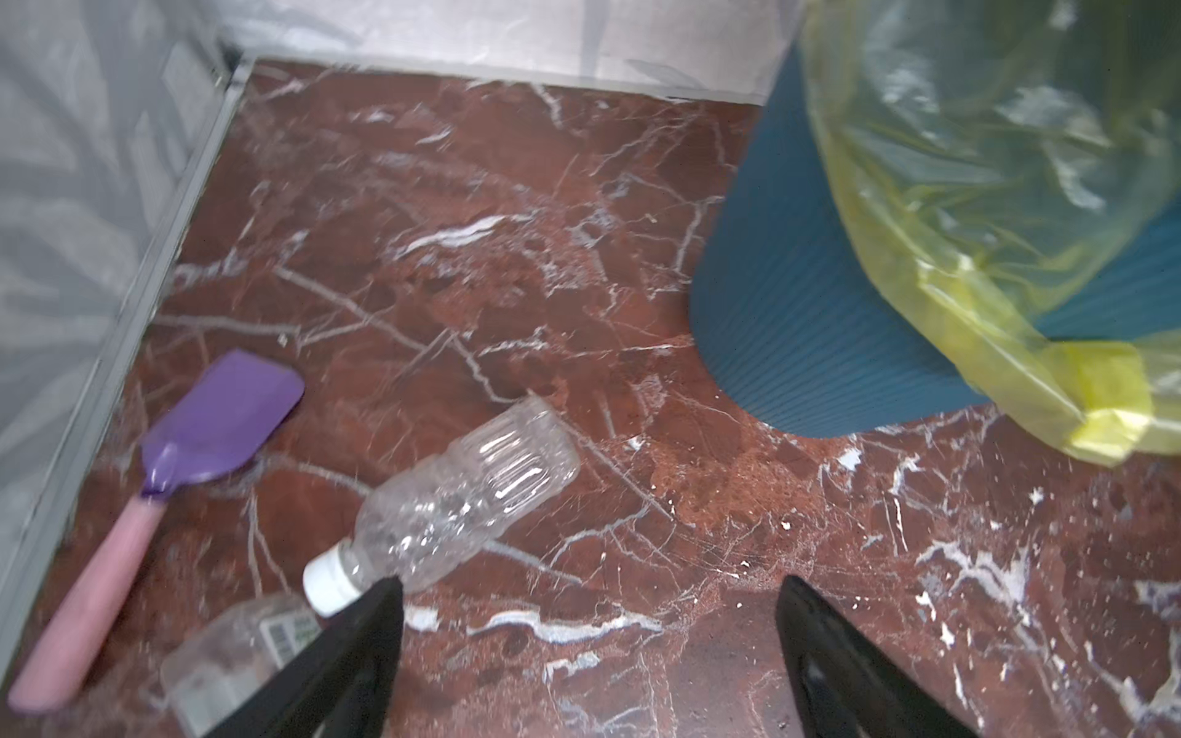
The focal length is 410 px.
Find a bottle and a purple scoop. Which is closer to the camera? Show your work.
Bottle: at (449, 505), depth ≈ 23.1 cm
Purple scoop: at (206, 436), depth ≈ 26.4 cm
Compare the depths: 23.1 < 26.4
Closer to the camera: bottle
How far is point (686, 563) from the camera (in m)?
0.289
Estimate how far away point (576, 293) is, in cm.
35.4
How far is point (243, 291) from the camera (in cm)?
32.5
